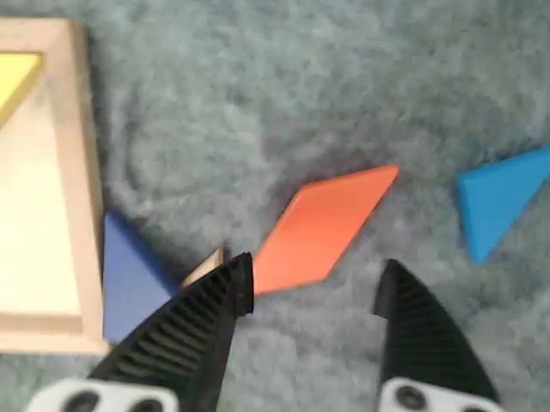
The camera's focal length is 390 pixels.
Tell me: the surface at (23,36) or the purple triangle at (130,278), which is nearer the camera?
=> the surface at (23,36)
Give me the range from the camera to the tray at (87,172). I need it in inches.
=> 5.4 inches
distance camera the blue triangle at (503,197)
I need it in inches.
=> 5.4 inches
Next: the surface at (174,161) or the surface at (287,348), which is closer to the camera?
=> the surface at (174,161)
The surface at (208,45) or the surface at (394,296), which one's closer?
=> the surface at (394,296)
